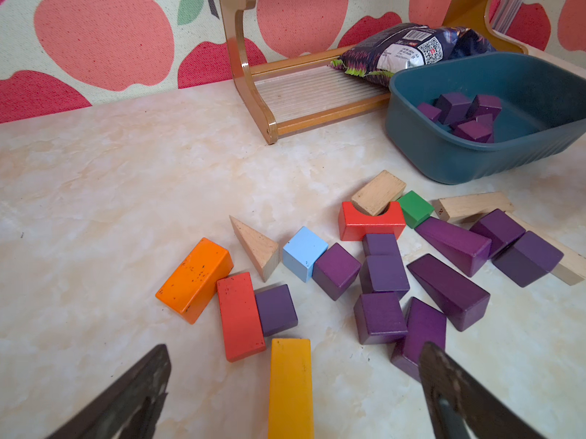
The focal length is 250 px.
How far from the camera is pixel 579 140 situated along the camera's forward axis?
0.349 metres

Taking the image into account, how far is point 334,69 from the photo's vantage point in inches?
18.50

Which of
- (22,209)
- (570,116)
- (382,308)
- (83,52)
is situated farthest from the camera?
(83,52)

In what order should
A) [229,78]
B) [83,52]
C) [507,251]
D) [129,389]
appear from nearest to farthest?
[129,389], [507,251], [83,52], [229,78]

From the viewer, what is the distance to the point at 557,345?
0.657ft

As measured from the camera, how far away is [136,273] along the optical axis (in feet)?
0.771

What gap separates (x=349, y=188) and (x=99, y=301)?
0.273 meters

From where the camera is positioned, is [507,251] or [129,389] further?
[507,251]

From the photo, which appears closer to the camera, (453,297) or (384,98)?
(453,297)

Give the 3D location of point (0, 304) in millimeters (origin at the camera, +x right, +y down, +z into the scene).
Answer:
(-259, 71, 217)

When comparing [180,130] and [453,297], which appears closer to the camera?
[453,297]

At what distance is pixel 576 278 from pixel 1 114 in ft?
2.537

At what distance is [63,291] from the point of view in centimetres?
22.4

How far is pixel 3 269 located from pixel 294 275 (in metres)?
0.281

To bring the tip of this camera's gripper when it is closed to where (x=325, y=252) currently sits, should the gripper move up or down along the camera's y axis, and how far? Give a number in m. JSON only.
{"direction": "up", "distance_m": 0.022}

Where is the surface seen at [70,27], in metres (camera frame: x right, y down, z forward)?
(-0.332, -0.269, 0.358)

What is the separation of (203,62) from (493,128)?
1.616 feet

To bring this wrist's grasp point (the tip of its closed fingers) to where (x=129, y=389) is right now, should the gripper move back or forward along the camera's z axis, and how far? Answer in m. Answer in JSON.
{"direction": "back", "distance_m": 0.022}

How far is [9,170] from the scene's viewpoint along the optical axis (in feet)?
1.029

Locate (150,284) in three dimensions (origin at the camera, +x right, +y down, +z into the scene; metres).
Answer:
(-0.132, 0.056, 0.228)

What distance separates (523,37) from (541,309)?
27.15 inches

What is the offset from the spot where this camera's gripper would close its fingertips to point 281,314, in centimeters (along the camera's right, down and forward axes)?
(-0.8, 2.3, 10.3)

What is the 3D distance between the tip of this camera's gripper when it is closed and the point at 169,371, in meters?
0.048

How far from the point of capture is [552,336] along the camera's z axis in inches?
8.03

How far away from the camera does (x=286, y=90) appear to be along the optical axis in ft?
1.395

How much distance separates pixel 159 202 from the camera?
28.4 cm

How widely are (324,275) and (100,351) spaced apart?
18.9 cm
